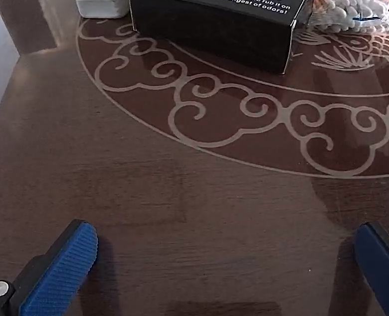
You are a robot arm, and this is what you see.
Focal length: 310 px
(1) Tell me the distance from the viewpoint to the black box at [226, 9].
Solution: 14.8 cm.
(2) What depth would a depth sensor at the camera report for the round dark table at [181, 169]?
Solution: 13.9 cm.
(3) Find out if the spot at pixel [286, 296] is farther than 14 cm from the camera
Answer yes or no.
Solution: No.
